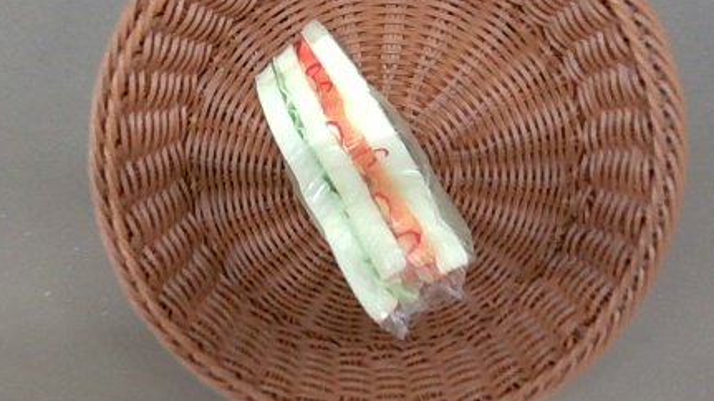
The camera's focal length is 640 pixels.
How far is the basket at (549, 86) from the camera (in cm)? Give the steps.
Actual span ~ 28.7 cm
Opposite edges: (90, 147), (685, 147)
Apparent span = 685 - 90 = 595 px
Depth = focal length * actual span / apparent span = 640 * 28.7 / 595 = 30.9 cm
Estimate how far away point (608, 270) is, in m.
0.34
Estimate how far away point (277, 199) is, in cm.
35.9
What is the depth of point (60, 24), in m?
0.35
